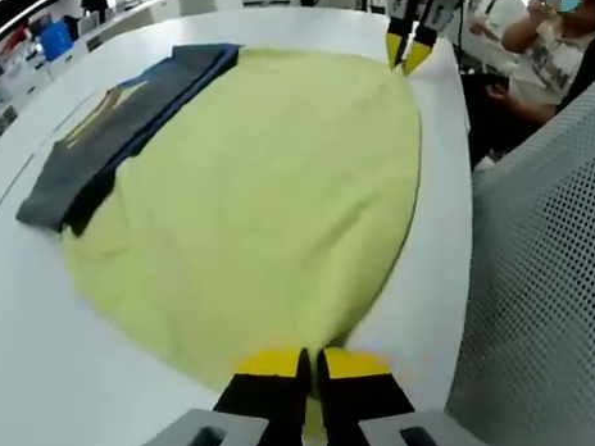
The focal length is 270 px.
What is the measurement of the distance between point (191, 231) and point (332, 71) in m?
0.23

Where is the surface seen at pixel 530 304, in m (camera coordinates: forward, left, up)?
(0.101, -0.124, -0.043)

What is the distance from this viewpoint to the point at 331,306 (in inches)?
5.03

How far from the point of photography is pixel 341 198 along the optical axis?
0.17 m

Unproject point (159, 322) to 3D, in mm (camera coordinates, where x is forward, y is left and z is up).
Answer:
(127, 76, -53)

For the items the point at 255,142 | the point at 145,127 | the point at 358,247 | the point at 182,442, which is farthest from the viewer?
the point at 145,127

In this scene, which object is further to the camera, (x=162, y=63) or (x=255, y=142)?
(x=162, y=63)

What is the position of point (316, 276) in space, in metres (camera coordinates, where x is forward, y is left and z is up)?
(0.140, -0.010, -0.028)

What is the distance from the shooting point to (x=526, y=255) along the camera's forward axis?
0.382ft

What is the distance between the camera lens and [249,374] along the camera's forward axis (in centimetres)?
8.4

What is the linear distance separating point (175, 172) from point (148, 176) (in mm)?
25

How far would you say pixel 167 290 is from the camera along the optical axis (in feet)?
0.45

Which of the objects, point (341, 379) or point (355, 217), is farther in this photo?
point (355, 217)

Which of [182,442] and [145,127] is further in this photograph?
[145,127]

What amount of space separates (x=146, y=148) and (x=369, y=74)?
9.47 inches

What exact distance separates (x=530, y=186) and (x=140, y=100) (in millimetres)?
393

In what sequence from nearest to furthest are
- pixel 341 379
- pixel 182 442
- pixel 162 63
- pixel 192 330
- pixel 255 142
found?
1. pixel 182 442
2. pixel 341 379
3. pixel 192 330
4. pixel 255 142
5. pixel 162 63

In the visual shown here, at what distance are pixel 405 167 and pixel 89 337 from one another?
246 millimetres

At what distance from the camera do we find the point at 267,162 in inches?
7.49

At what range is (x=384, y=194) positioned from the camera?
16.8cm

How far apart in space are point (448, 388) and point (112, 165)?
11.42 inches

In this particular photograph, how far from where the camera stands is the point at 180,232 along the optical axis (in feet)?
0.52

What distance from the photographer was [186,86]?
0.27 m
